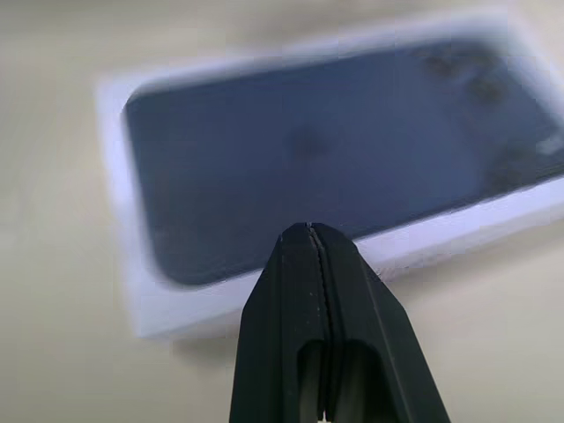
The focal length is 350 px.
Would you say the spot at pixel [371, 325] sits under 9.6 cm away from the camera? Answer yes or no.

Yes

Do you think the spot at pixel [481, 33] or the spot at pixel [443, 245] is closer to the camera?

spot at pixel [443, 245]

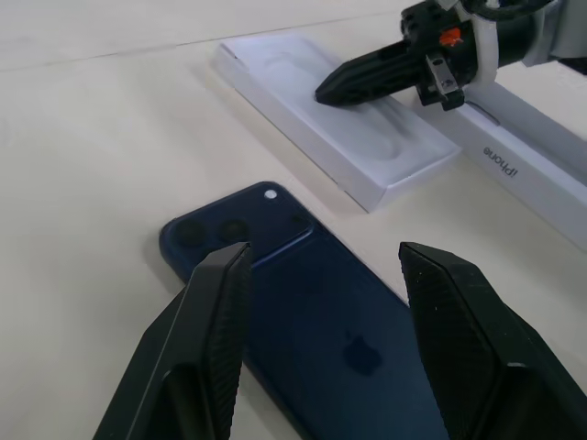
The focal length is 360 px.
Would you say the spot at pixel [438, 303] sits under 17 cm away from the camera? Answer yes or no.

Yes

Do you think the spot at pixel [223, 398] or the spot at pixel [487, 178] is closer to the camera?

spot at pixel [223, 398]

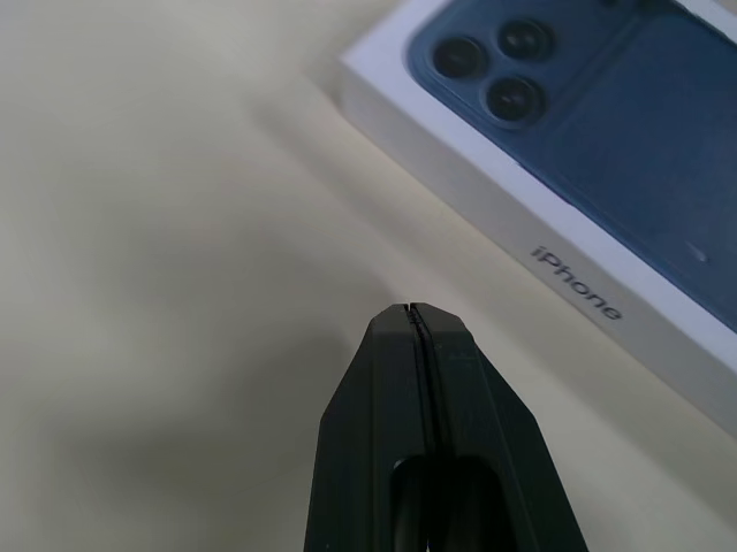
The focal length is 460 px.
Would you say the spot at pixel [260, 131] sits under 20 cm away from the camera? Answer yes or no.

Yes

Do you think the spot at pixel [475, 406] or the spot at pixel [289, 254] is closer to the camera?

spot at pixel [475, 406]

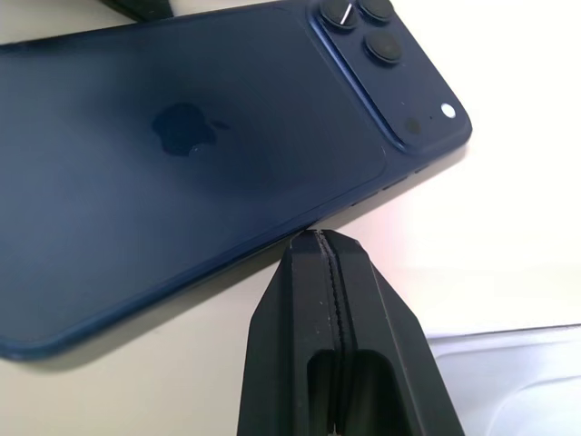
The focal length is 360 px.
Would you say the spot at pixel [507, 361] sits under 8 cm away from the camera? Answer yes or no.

No

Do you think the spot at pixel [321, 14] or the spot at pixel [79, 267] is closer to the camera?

spot at pixel [79, 267]

